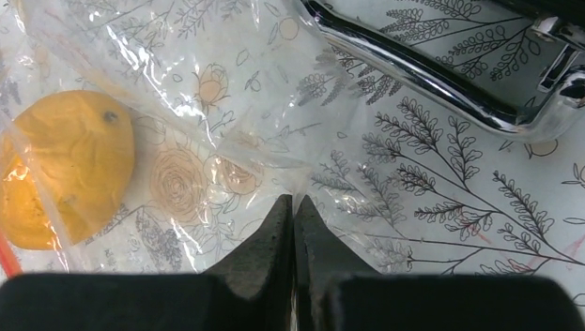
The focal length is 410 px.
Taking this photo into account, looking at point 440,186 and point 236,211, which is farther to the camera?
point 236,211

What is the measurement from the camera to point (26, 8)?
242 mm

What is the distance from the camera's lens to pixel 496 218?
0.456 ft

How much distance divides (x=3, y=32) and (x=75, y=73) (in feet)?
0.256

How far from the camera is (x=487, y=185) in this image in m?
0.139

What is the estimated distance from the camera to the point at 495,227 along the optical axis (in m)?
0.140

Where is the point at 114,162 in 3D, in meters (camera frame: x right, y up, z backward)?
(-0.085, 0.001, -0.194)

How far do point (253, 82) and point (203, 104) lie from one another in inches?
1.15

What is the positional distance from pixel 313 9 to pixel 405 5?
33mm

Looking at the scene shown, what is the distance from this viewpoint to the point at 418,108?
0.478 feet

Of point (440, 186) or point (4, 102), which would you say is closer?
point (440, 186)

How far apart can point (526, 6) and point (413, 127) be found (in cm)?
5.7

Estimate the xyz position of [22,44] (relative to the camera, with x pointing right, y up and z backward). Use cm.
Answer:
(-16.9, 7.6, -25.1)

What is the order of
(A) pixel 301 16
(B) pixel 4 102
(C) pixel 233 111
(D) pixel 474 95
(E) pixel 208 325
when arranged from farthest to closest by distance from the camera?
(B) pixel 4 102 → (C) pixel 233 111 → (A) pixel 301 16 → (D) pixel 474 95 → (E) pixel 208 325

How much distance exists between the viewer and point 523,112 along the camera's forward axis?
11.8cm

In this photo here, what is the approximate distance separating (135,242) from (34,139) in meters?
0.076

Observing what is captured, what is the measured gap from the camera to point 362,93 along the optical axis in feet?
0.507

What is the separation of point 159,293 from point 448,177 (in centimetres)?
13.0

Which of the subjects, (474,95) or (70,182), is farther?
(70,182)

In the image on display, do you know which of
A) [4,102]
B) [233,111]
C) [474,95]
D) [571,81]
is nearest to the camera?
[571,81]

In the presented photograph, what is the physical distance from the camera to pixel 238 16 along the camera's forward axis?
0.175 m

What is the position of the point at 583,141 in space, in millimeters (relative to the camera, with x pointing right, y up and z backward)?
(90, 8, -123)

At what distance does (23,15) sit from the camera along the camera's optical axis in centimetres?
24.6
